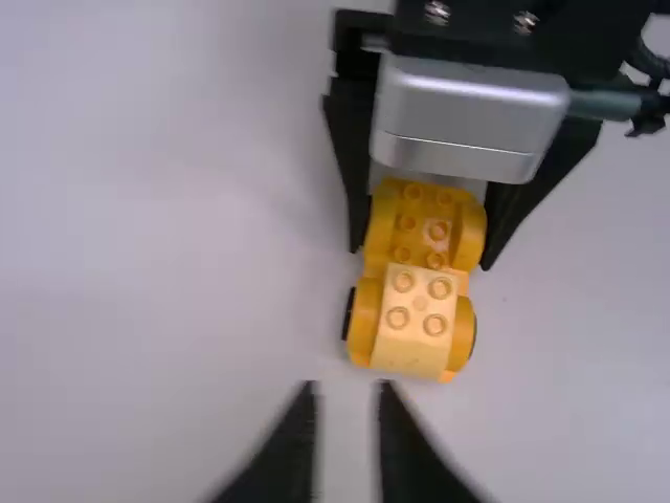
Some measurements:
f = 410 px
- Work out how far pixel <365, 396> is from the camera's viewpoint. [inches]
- 8.1 inches
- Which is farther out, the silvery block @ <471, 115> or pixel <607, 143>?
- pixel <607, 143>
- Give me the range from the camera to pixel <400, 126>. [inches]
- 4.2 inches
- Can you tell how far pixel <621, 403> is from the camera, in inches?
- 8.2 inches
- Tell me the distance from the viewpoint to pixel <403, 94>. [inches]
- 3.9 inches
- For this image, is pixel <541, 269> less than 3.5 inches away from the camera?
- no
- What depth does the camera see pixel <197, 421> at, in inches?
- 7.9 inches
